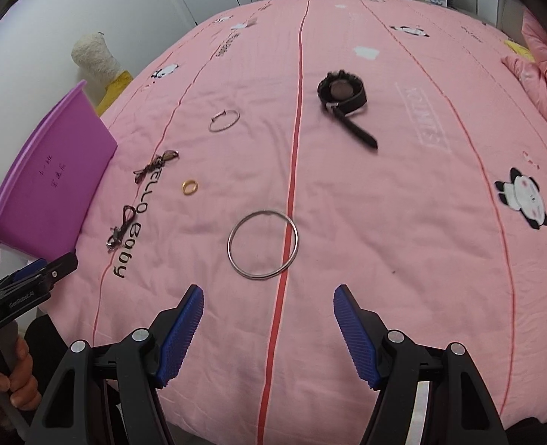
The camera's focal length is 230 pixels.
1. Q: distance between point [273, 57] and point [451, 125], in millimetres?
about 376 millimetres
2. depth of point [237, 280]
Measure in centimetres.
about 21 centimetres
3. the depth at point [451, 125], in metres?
about 0.23 metres
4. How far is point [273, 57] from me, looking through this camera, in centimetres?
about 41 centimetres
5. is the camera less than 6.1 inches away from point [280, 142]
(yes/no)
no
